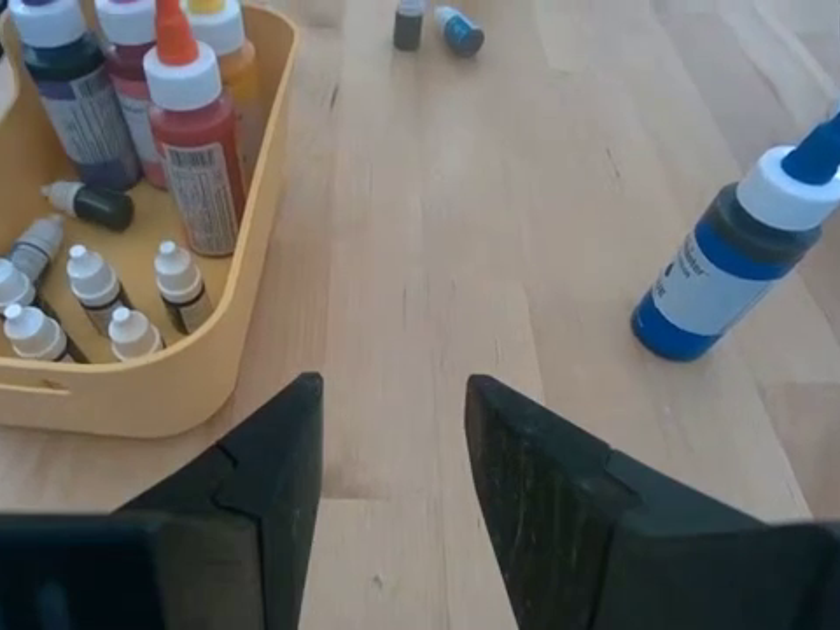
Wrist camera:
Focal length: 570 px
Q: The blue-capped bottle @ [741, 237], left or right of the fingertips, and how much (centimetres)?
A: right: 12.4
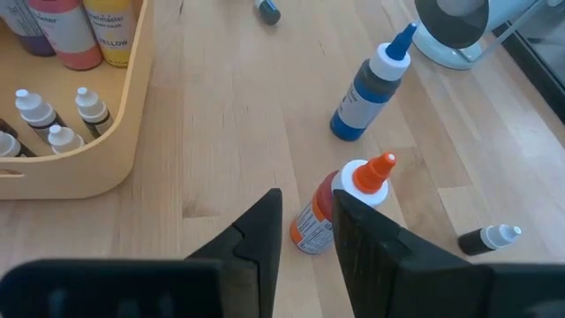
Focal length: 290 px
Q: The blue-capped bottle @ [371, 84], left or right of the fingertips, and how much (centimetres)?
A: right: 5.7
